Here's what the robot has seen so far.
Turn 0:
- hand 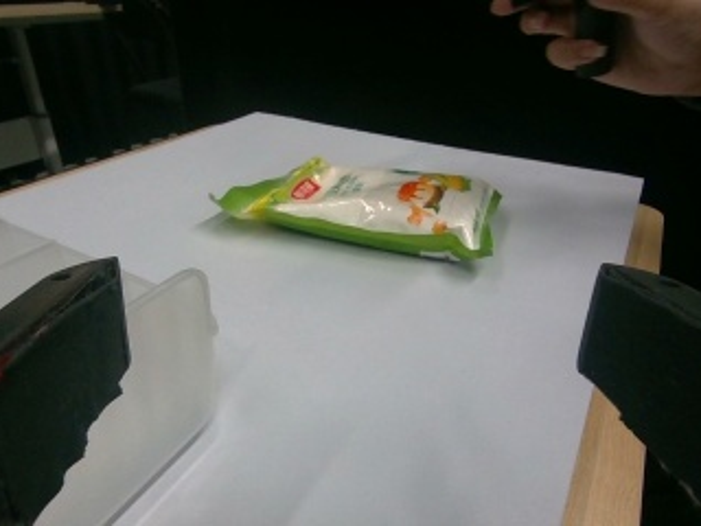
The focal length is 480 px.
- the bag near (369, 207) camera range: 14 inches
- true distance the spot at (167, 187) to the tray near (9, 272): 10 inches
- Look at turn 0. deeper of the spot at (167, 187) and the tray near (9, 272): the spot at (167, 187)
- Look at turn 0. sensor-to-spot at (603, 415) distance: 9 inches
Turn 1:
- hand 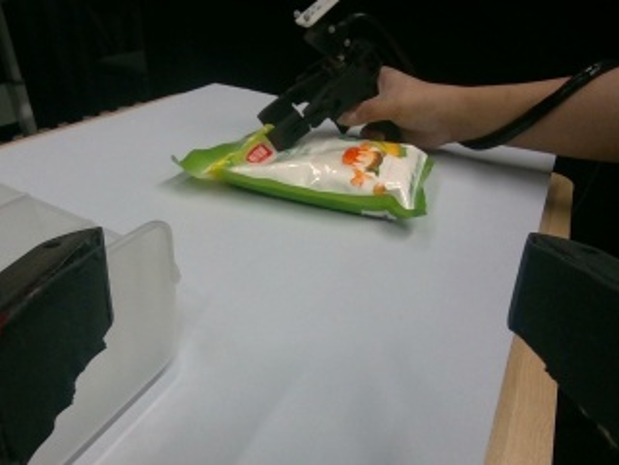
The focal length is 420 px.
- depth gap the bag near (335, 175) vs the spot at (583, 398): 11 inches
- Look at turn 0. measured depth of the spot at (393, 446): 8 inches
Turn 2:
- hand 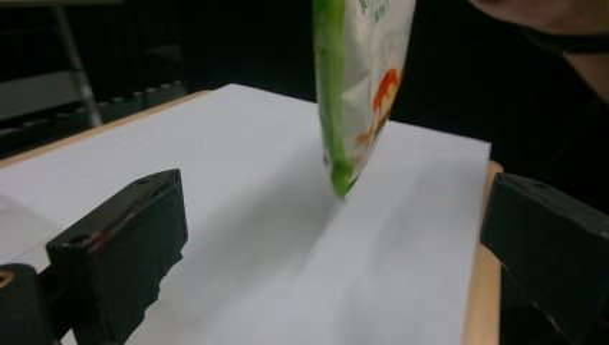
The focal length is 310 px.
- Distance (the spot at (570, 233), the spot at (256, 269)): 9 inches
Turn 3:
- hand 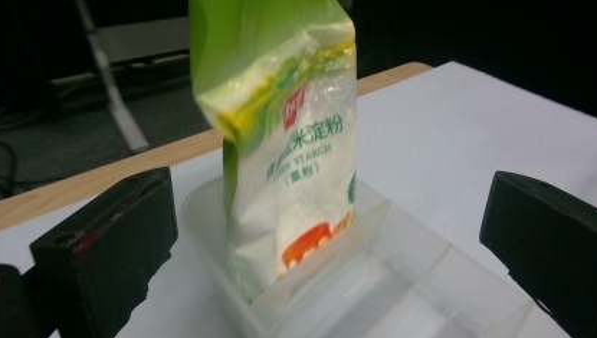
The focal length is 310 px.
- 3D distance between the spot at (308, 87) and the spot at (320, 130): 1 inch
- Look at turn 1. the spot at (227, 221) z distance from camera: 13 inches
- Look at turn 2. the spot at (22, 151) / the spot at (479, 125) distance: 82 inches
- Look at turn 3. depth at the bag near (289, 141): 7 inches
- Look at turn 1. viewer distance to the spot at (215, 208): 14 inches
